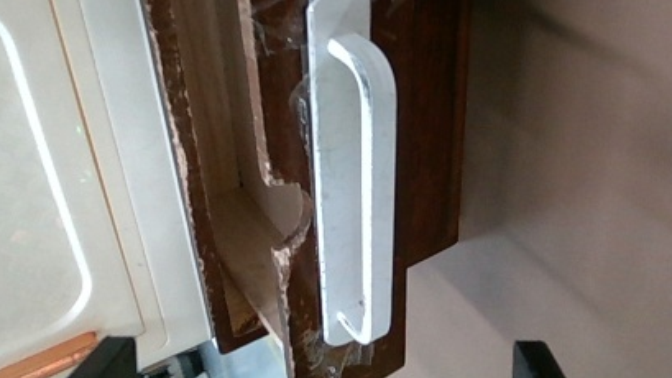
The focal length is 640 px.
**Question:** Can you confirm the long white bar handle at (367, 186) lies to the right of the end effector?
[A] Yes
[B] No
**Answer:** [A]

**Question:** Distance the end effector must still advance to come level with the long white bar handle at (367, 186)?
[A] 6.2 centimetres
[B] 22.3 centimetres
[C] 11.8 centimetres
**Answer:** [C]

